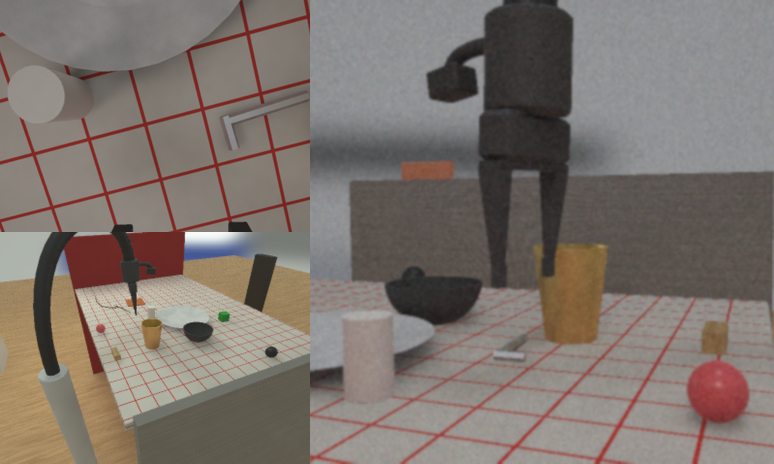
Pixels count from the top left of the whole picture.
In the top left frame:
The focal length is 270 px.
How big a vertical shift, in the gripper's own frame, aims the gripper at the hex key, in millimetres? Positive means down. -65
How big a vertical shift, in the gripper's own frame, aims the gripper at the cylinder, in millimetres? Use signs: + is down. -78
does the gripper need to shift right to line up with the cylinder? no
